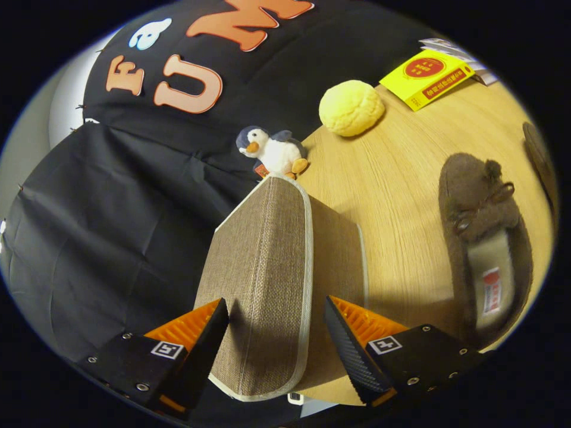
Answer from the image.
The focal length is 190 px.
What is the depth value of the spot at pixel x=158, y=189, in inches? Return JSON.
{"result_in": 32.8}

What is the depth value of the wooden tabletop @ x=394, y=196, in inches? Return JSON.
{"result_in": 11.1}

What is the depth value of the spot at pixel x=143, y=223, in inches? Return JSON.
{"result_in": 28.0}

